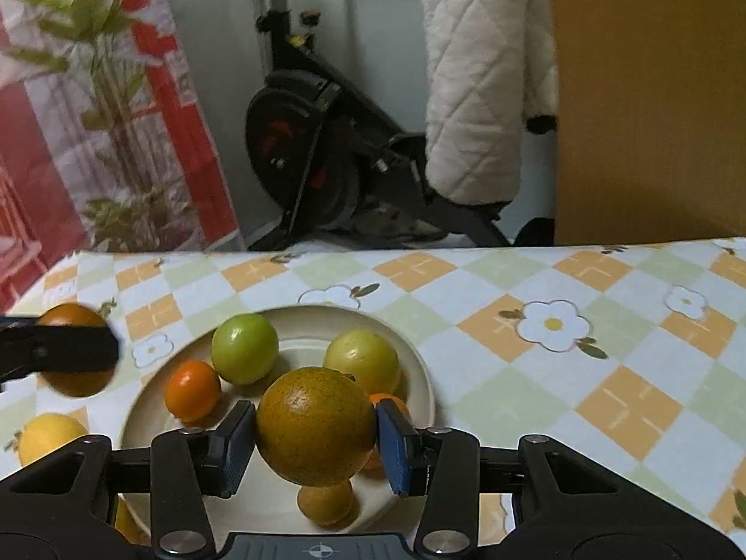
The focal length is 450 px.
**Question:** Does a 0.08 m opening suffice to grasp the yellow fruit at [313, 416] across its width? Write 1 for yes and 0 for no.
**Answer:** 1

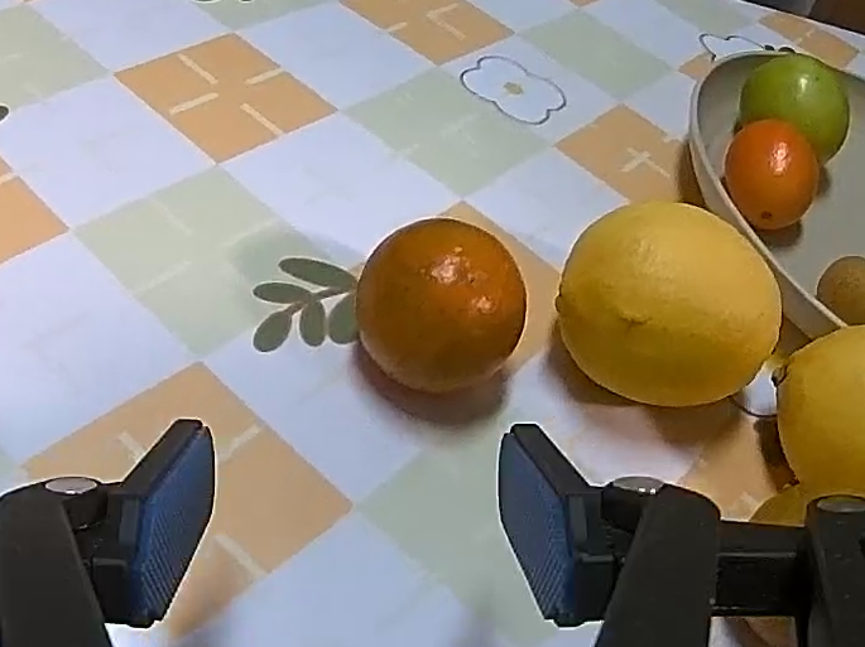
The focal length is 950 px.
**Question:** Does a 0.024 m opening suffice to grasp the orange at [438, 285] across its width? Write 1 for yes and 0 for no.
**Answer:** 0

